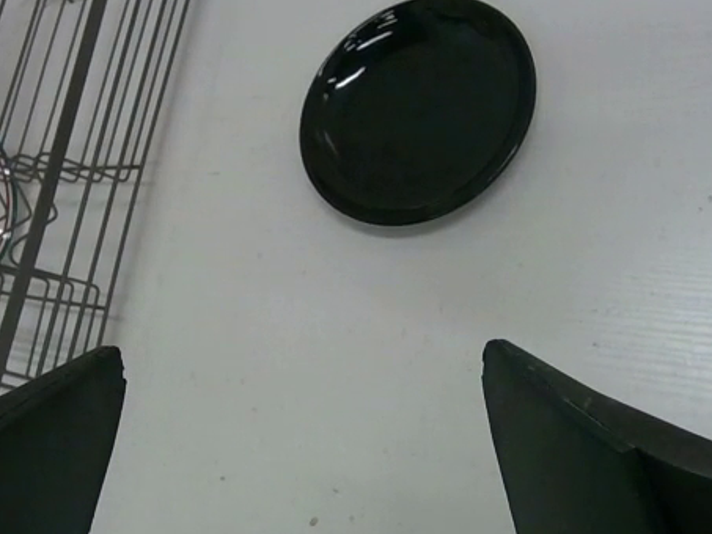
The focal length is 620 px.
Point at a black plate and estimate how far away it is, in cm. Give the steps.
Location: (420, 106)
Edge pixels: (328, 201), (508, 21)
Size in pixels = sqrt((508 - 328)^2 + (201 - 21)^2) = 255 px
True size: about 14.7 cm
Distance from the camera = focal length * true size / size in pixels = 620 * 14.7 / 255 = 35.7 cm
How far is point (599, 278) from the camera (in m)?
0.314
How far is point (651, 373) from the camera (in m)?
0.293
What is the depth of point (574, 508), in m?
0.095
